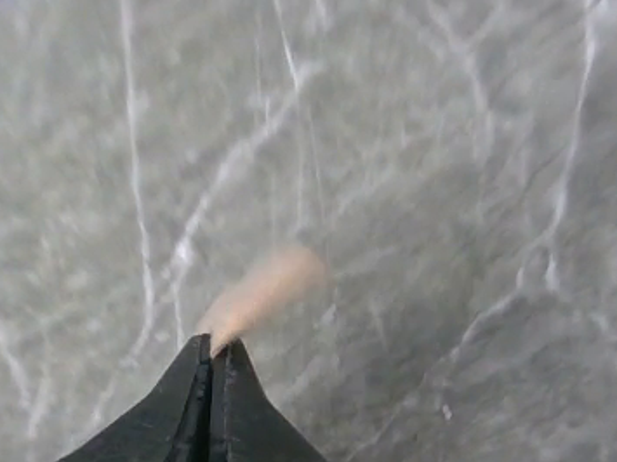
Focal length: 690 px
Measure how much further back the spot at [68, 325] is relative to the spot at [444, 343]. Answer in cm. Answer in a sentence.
Relative to the spot at [444, 343], the spot at [68, 325] is further back by 6.0 cm.
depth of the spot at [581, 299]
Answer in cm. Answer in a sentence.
The estimated depth of the spot at [581, 299] from the camera is 36.9 cm.
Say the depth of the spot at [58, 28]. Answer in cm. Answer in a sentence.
The distance from the camera to the spot at [58, 28] is 51.2 cm.
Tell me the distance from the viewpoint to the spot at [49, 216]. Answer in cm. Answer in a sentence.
The camera is separated from the spot at [49, 216] by 46.5 cm.
